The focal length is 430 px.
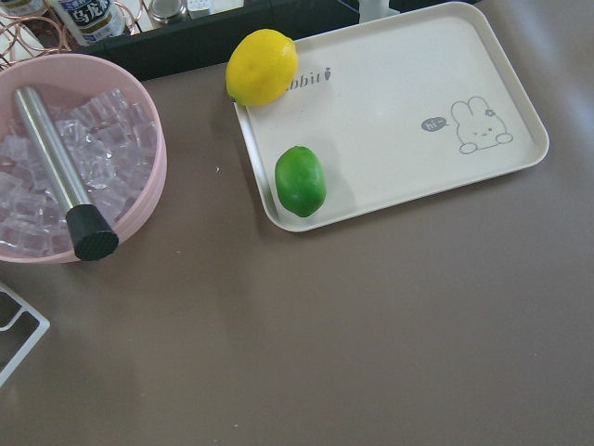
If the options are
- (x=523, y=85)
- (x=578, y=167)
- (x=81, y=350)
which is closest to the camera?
(x=81, y=350)

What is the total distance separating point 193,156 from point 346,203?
0.571 ft

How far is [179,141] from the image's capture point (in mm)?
478

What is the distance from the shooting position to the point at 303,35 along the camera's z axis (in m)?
0.519

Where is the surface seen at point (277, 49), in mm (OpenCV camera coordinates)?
(-21, -178, 438)

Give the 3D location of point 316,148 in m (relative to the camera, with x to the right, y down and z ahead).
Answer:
(0.021, -0.084, 0.467)

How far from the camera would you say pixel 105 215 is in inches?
14.84

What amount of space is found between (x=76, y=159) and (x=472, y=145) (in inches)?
15.67

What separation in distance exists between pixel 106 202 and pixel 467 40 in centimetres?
43.4

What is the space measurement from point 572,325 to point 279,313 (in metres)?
0.276

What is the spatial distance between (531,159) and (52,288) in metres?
0.509

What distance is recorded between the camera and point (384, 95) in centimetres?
48.5

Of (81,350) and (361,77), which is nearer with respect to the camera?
(81,350)

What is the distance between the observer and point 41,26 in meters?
0.546

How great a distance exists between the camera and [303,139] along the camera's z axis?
0.471 meters

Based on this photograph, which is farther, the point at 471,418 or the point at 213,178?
the point at 213,178

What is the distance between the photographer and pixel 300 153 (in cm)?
41.7

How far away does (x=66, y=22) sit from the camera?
1.574 ft

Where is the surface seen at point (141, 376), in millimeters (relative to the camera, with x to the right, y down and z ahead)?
(-146, 141, 404)

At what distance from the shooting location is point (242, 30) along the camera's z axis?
486mm

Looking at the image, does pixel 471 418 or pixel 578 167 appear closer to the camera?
pixel 471 418

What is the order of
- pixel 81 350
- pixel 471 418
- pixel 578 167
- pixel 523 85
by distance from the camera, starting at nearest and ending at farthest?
pixel 471 418, pixel 81 350, pixel 578 167, pixel 523 85

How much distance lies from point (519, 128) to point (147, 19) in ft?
1.656
